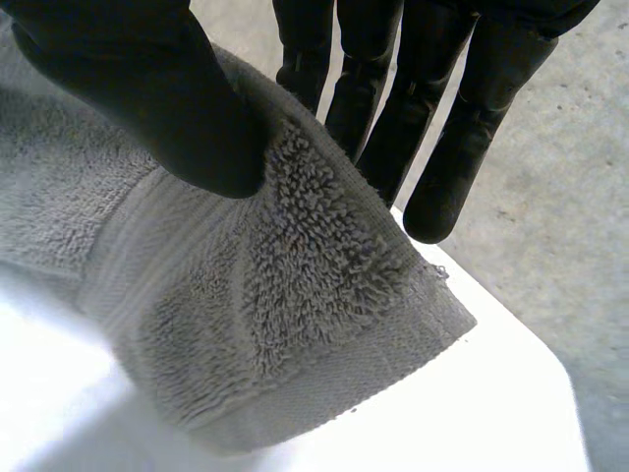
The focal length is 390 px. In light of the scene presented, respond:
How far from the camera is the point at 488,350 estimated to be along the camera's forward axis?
53.7cm

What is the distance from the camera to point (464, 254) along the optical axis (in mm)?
640

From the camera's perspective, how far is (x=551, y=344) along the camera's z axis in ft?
2.018

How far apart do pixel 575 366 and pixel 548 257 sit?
0.610ft

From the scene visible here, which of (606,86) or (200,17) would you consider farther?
(200,17)

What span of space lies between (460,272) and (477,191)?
5.28 inches

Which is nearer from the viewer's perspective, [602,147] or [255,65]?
[602,147]

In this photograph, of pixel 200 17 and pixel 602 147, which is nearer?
pixel 602 147

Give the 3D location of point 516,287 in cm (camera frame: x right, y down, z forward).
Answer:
(33.0, 8.8, 61.8)

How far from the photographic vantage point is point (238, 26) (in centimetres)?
70.8

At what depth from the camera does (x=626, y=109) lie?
0.496 metres

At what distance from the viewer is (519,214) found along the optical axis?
0.587m

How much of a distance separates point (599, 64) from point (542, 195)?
180 millimetres

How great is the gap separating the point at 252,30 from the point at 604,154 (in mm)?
595

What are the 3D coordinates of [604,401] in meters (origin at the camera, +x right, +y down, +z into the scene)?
(0.463, 0.266, 0.604)

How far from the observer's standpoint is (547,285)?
596 mm

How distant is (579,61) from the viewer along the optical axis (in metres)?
0.504

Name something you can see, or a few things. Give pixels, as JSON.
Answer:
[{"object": "terry cloth", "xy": [265, 325]}]
